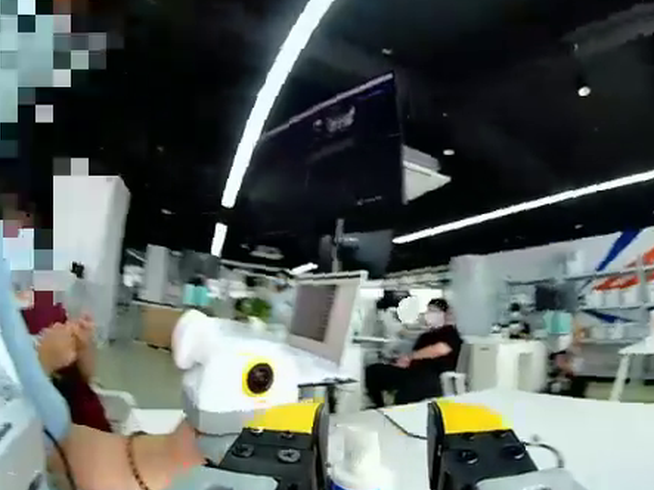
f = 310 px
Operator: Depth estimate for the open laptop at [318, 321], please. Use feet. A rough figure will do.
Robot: Around 3 ft.
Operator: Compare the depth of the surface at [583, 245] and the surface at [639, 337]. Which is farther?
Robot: Probably the surface at [583, 245].
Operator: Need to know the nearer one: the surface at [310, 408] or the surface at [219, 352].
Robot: The surface at [310, 408] is closer to the camera.
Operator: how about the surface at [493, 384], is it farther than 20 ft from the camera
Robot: Nope.
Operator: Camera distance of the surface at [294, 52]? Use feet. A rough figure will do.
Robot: It's about 6 ft away.
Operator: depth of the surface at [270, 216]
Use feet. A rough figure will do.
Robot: It's roughly 3 ft from the lens.
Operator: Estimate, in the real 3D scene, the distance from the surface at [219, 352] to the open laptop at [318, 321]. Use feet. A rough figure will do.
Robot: I get 2 ft.
